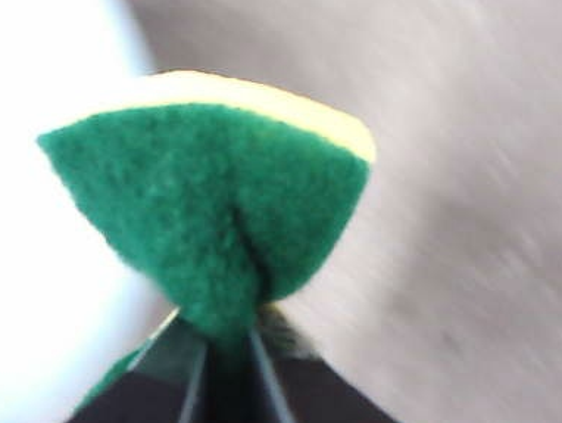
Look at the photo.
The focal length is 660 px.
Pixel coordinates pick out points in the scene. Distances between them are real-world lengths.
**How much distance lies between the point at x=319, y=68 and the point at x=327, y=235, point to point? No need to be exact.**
0.24 m

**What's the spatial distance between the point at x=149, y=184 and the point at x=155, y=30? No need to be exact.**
0.27 m

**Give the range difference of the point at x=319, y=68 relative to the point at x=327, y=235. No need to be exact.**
0.23 m

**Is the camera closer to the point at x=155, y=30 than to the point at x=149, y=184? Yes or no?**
no

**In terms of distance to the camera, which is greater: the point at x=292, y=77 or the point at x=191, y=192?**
the point at x=292, y=77

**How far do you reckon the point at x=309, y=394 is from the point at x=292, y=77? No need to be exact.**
0.27 m

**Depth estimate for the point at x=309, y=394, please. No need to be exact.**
0.09 m

